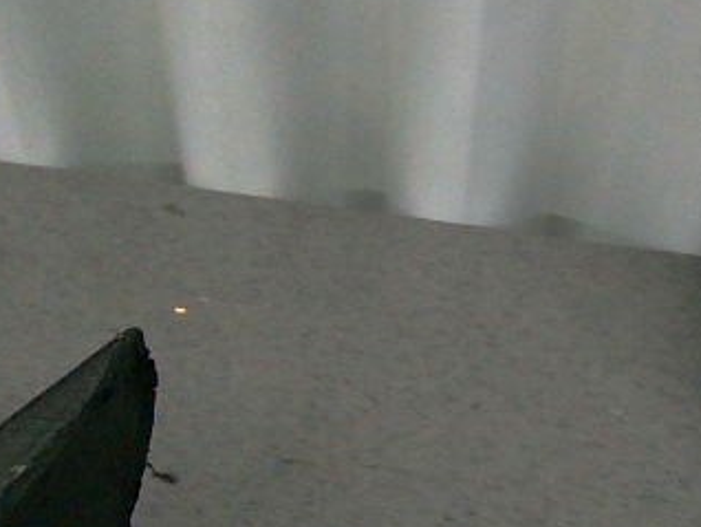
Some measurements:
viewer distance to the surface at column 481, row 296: 53.1 centimeters.
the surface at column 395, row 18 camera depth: 50.6 centimeters.
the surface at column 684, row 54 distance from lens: 47.8 centimeters.
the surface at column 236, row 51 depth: 53.0 centimeters.
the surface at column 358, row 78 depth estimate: 54.4 centimeters.
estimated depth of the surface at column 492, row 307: 52.2 centimeters.
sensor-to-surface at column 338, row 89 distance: 55.4 centimeters.
